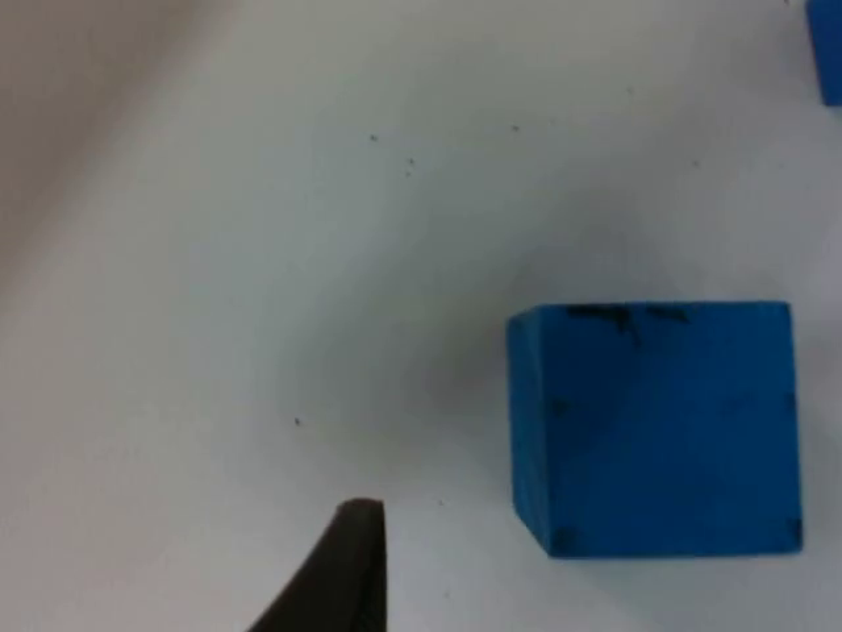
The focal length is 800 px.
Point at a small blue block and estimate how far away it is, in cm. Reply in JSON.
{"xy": [653, 408], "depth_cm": 15.3}
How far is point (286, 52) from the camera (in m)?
0.204
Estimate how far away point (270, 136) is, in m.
0.203
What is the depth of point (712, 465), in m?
0.153
